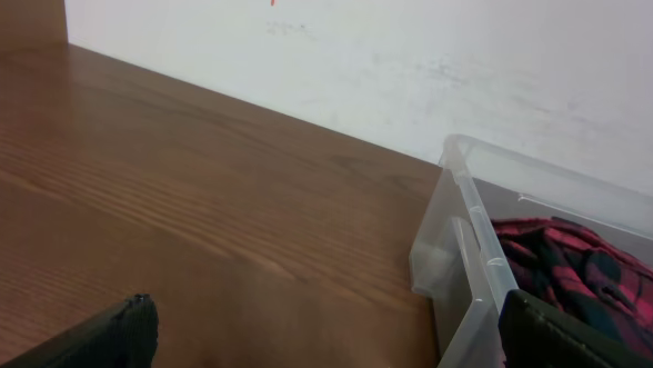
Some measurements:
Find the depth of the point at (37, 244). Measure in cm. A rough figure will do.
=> 28 cm.
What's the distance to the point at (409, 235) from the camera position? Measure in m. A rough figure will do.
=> Its depth is about 0.43 m.
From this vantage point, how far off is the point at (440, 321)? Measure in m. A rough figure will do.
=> It's roughly 0.31 m from the lens.
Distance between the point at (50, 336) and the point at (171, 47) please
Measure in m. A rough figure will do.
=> About 0.50 m apart.
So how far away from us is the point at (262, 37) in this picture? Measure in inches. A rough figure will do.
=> Roughly 22 in.
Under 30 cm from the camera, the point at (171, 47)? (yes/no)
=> No.
